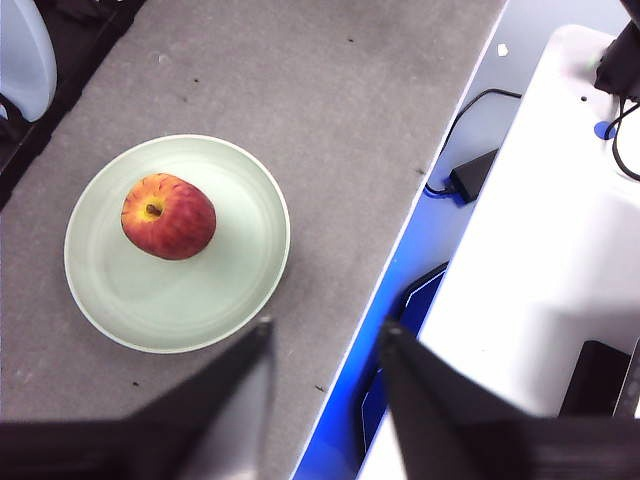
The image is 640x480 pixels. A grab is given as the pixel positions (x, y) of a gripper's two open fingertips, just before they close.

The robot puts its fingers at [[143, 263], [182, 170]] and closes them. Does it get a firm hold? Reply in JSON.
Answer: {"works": true}

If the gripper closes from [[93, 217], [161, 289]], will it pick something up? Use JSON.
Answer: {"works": false, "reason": "slips"}

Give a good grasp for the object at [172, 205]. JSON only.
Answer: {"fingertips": [[164, 267], [170, 167]]}

